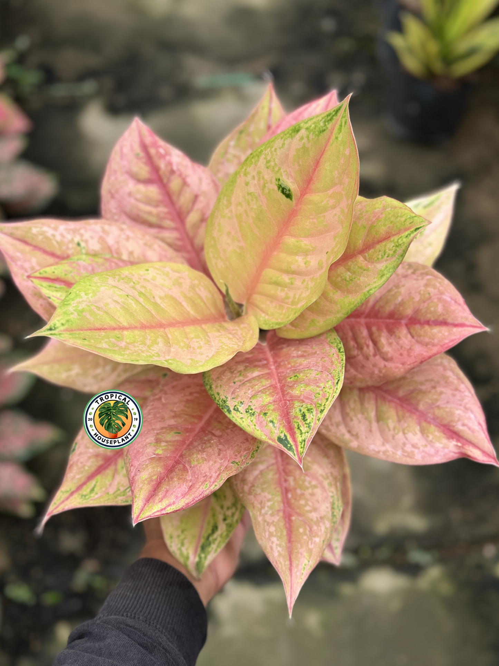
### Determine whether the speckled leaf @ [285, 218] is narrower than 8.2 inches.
yes

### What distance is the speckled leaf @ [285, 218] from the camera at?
approx. 21.1 inches

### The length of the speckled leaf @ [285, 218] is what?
approx. 6.6 inches

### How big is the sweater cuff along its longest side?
approx. 3.9 inches

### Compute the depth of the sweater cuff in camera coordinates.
approx. 28.2 inches

